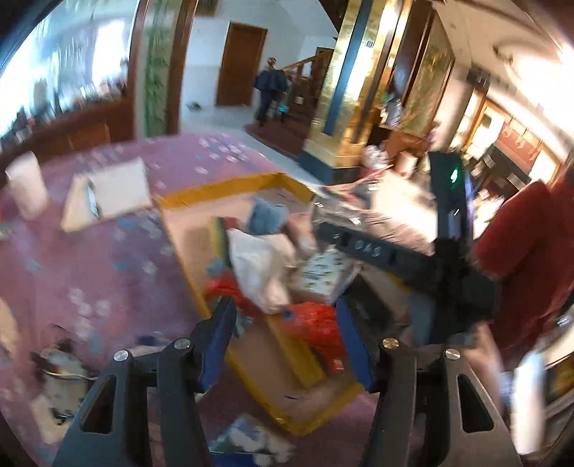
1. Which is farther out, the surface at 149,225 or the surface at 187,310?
surface at 149,225
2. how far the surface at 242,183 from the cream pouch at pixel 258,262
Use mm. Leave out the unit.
181
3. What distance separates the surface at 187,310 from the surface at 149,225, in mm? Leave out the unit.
152
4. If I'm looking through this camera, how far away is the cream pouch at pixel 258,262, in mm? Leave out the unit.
214
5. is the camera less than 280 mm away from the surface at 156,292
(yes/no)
Yes
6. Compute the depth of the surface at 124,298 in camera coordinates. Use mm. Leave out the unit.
191
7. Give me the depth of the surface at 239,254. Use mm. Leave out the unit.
227
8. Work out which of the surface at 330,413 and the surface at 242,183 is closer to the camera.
surface at 330,413
